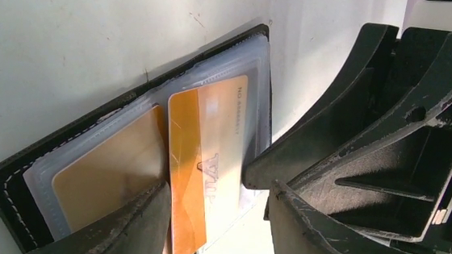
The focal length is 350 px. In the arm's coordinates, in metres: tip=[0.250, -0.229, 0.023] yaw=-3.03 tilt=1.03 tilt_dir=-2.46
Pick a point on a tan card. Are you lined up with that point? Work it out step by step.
Tan card: at (108, 173)
Going straight down, the gripper lands at: (187, 178)
Gap right in the image ~ -0.039 m
Gap up in the image ~ 0.019 m
Image right, in the arm's axes = (cos(yaw), sin(yaw)) = (cos(-3.03), sin(-3.03)) = (-0.994, -0.111)
Image up, in the arm's axes = (-sin(yaw), cos(yaw)) = (0.111, -0.994)
Move = gap right * image right + gap up * image up = -0.039 * (-0.994, -0.111) + 0.019 * (0.111, -0.994) = (0.041, -0.015) m
New position = tip + move = (0.250, -0.229) + (0.041, -0.015) = (0.291, -0.244) m
Length of the move = sqrt(0.041**2 + (-0.015)**2) = 0.044 m
Lined up (within 0.02 m)? 0.044 >= 0.02, so no
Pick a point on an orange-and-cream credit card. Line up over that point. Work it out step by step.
Orange-and-cream credit card: at (209, 145)
Going straight down, the gripper lands at: (187, 178)
Gap right in the image ~ 0.015 m
Gap up in the image ~ 0.011 m
Image right, in the arm's axes = (cos(yaw), sin(yaw)) = (cos(-3.03), sin(-3.03)) = (-0.994, -0.111)
Image up, in the arm's axes = (-sin(yaw), cos(yaw)) = (0.111, -0.994)
Move = gap right * image right + gap up * image up = 0.015 * (-0.994, -0.111) + 0.011 * (0.111, -0.994) = (-0.014, -0.013) m
New position = tip + move = (0.250, -0.229) + (-0.014, -0.013) = (0.236, -0.242) m
Length of the move = sqrt((-0.014)**2 + (-0.013)**2) = 0.019 m
Lined up to begin with (within 0.02 m)? 0.019 < 0.02, so yes
